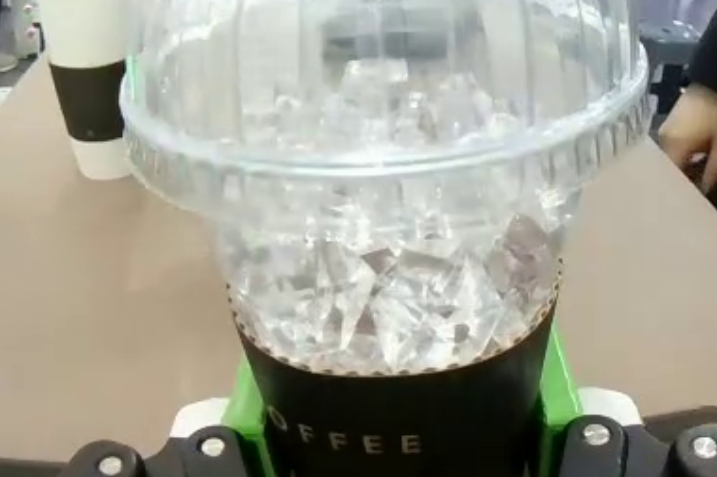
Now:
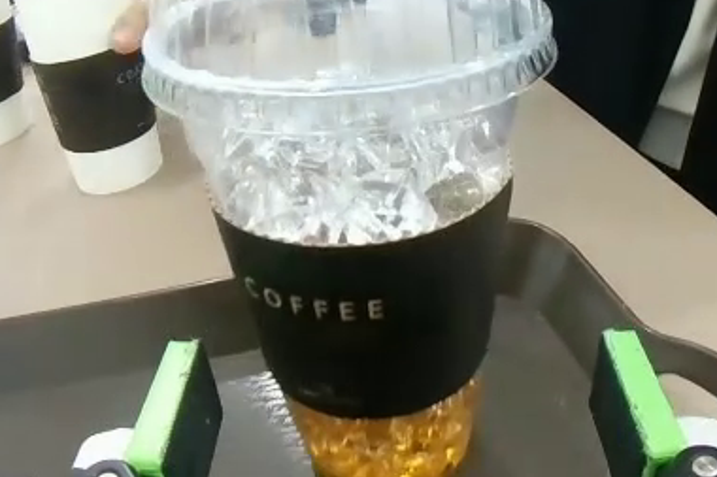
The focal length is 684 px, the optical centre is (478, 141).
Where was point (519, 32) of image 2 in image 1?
moved
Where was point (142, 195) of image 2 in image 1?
hidden
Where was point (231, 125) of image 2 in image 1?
moved
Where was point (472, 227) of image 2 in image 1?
moved
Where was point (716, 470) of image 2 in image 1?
on the gripper
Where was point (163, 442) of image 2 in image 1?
on the gripper
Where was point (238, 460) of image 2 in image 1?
out of view
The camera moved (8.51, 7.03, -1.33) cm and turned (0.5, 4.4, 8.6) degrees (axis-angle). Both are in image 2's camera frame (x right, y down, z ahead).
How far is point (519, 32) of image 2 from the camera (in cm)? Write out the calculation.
Match in image 1: it moved, so can't triangulate
Depth by eye: about 13.2 cm
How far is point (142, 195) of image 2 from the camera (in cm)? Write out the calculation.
Match in image 1: hidden, so can't triangulate
Depth by eye: about 37.8 cm
